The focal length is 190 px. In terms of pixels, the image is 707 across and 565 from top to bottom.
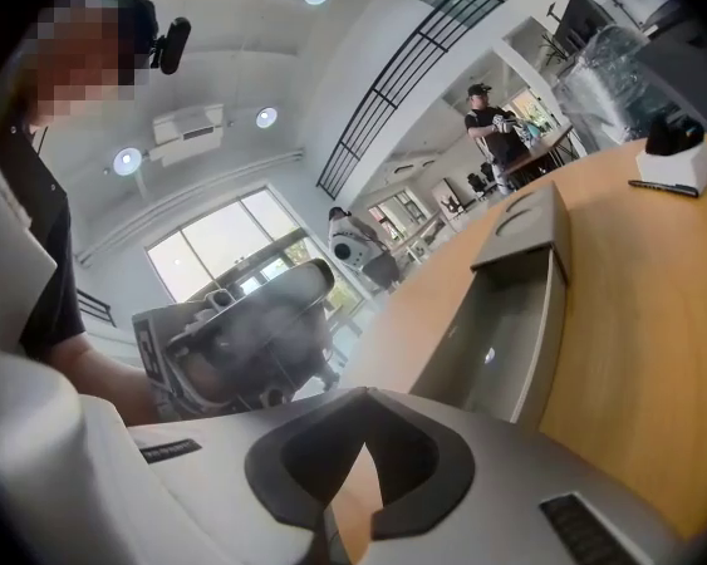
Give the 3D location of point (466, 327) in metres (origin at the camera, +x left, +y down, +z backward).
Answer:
(-0.167, 0.066, -0.248)

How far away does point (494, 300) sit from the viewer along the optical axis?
0.269 m

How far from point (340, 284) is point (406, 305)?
18.447ft

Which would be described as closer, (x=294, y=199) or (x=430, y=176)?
(x=294, y=199)

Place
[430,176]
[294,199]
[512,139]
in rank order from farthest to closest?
1. [430,176]
2. [294,199]
3. [512,139]

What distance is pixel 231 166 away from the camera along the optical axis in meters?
4.858

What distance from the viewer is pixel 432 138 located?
551.3cm

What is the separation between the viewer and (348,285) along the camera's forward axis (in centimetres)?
630.7

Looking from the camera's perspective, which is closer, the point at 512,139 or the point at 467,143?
the point at 512,139

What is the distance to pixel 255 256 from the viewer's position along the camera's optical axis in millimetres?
5130

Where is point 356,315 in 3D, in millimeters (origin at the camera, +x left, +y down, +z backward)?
(-68, 988, -5576)

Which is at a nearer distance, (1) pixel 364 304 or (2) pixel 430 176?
(1) pixel 364 304

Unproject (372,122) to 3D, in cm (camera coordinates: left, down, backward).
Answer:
(-43.1, -434.2, -427.0)

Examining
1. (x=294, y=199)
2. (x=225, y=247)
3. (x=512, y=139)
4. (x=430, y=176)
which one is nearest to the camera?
(x=512, y=139)

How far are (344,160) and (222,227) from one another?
421.8 centimetres

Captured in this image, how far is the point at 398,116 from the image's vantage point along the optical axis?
3.721 meters

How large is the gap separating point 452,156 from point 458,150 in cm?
41.9

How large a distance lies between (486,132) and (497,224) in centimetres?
234.6

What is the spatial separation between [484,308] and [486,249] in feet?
0.355

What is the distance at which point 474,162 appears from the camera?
6935 mm

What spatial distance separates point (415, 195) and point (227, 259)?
9032 mm

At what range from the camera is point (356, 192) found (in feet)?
19.272

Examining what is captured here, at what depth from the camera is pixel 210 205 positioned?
4775mm
